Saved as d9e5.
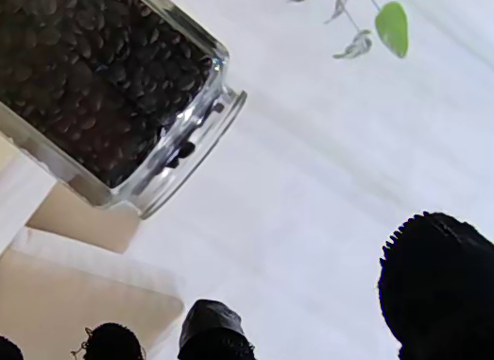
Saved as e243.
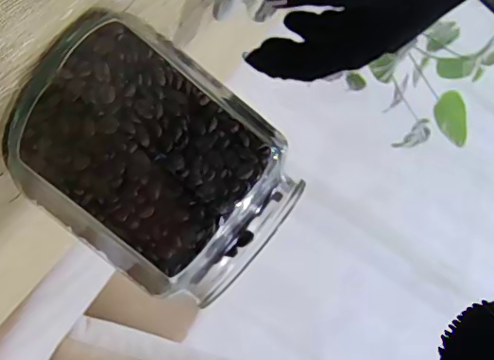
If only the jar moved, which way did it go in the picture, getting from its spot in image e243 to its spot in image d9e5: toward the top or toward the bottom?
Toward the top

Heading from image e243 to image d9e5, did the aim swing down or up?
Down

